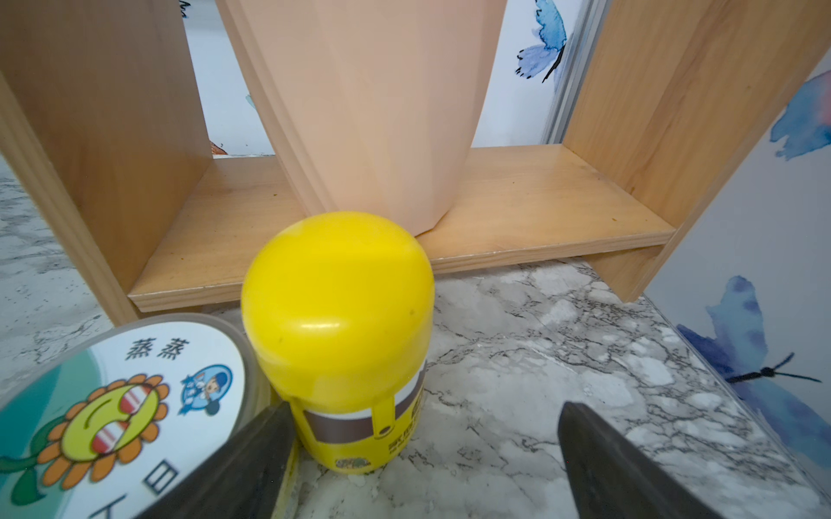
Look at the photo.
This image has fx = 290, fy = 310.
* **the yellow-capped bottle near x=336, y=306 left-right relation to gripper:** left
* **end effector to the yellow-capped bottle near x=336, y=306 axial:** 1.3 cm
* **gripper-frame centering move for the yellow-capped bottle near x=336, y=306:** 2.6 cm to the left / 3.4 cm up
